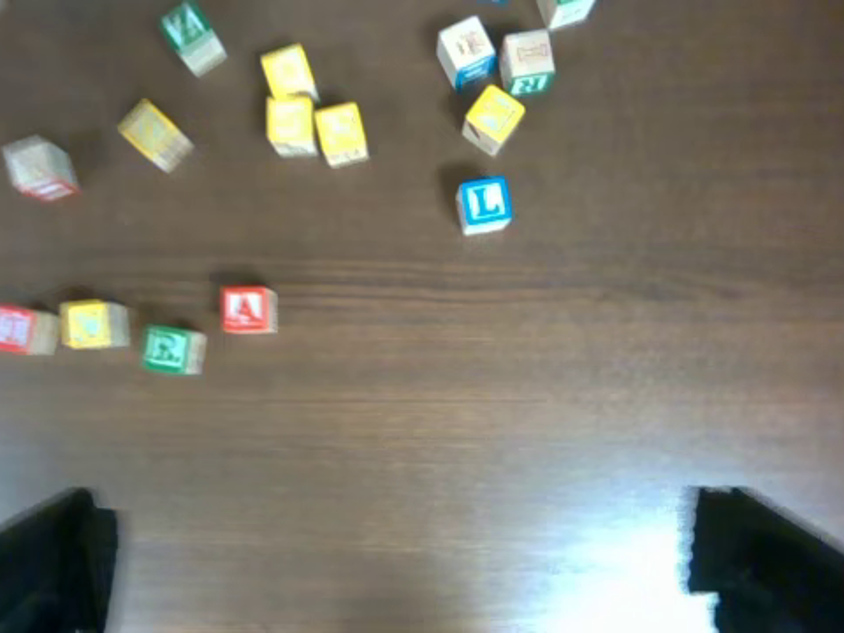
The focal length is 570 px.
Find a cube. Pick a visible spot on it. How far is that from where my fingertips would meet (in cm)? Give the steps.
Where the fingertips would meet: pixel (371, 524), depth ≈ 9.5 cm
Cube: pixel (466, 51), depth ≈ 40.0 cm
Ahead = object depth - fingertip depth = 40.0 - 9.5 = 30.5 cm
Right of the fingertips ≈ 6.6 cm
Down from the fingertips ≈ -22.0 cm
Straight-line distance = √(ahead² + right² + down²) = √(30.5² + 6.6² + (-22.0)²) = 38.2 cm
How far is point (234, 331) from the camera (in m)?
0.425
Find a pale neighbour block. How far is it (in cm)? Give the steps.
Pixel: (336, 120)
Edges: (334, 106), (349, 164)
Size in pixels = √((349 - 334)² + (164 - 106)²) = 60 px
Physical size ≈ 4.1 cm
Depth = focal length · physical size / size in pixels = 570 · 4.1 / 60 = 39.0 cm
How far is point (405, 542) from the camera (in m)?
0.410
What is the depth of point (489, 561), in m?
0.406
